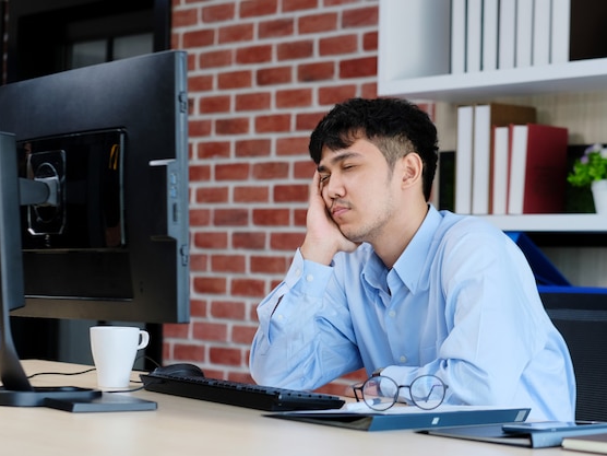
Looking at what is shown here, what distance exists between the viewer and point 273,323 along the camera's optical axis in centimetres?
208

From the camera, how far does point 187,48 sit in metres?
3.74

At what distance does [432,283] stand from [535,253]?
57 centimetres

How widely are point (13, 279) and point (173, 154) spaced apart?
0.28 meters

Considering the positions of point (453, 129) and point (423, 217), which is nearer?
point (423, 217)

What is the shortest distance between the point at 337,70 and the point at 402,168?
114 cm

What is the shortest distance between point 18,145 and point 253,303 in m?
1.87

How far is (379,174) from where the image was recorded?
2170 millimetres

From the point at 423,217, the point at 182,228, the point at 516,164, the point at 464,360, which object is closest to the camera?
the point at 182,228

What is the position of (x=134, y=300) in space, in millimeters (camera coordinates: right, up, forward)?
(-236, -101, 1536)

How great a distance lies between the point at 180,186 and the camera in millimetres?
1455

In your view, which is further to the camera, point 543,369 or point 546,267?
point 546,267

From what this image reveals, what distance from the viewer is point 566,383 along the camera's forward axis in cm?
193

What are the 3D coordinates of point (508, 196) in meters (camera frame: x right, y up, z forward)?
(0.48, 0.07, 2.59)

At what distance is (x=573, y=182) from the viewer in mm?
2542

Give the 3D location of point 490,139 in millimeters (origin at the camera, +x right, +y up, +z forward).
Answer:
(451, 213, 2640)

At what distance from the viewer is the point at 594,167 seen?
8.20ft

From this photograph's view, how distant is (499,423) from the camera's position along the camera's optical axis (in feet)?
4.58

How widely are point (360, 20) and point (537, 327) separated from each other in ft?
5.16

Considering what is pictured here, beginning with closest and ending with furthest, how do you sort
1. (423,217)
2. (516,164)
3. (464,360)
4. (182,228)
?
(182,228)
(464,360)
(423,217)
(516,164)

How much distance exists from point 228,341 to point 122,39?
1279 mm

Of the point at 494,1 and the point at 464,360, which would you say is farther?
the point at 494,1

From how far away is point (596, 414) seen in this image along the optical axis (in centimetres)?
197
